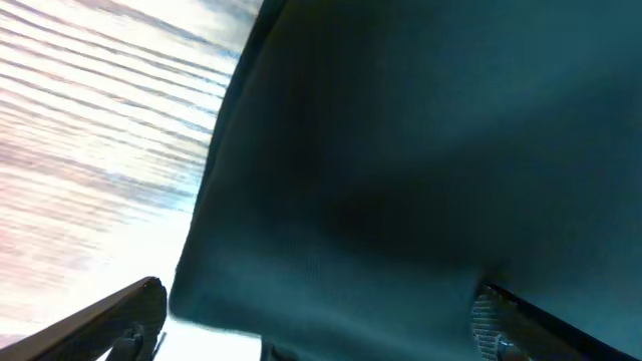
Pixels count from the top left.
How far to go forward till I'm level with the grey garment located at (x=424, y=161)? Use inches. Approximately 1.4 inches.
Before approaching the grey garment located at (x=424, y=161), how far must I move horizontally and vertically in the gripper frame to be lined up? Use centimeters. Move 3.7 centimeters to the right and 2.7 centimeters up.
